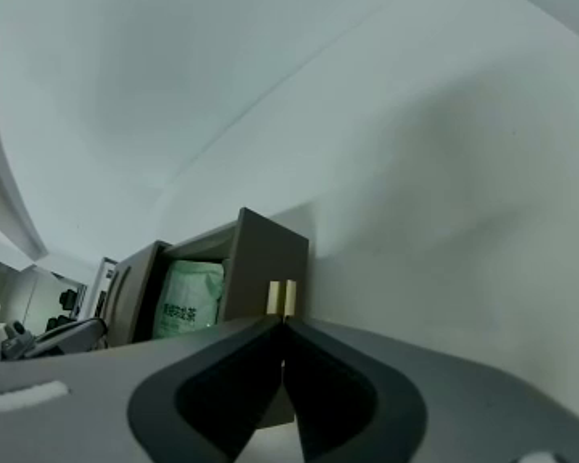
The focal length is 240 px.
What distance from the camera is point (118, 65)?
289 millimetres

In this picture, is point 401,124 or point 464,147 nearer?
point 464,147

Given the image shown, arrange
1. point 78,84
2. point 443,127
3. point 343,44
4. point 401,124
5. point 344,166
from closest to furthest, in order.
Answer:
point 443,127
point 401,124
point 344,166
point 343,44
point 78,84

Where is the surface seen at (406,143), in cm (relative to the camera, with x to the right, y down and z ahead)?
(7.9, -5.7, 14.6)

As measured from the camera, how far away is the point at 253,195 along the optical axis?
0.853 ft

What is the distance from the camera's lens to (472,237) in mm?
107

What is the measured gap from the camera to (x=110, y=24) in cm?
22.5

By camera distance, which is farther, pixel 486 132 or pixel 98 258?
pixel 98 258

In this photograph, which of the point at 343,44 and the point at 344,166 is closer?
the point at 344,166

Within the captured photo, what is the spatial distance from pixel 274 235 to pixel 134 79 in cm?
39.8

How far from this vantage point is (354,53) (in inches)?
8.57

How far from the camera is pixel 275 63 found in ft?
0.958

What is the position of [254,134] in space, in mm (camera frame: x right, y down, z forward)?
(-49, -135, 319)

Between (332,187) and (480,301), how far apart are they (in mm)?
123

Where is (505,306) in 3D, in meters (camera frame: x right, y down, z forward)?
(0.096, 0.037, 0.088)

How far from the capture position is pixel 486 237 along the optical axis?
4.00 inches

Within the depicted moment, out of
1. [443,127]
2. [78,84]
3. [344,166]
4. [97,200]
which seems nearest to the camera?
[443,127]

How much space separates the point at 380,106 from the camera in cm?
17.1

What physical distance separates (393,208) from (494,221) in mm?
58

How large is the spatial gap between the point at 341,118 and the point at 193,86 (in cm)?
27.6

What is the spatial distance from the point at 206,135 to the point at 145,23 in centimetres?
23.1

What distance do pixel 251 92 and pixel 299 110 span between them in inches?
5.41

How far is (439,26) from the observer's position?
14.6 centimetres
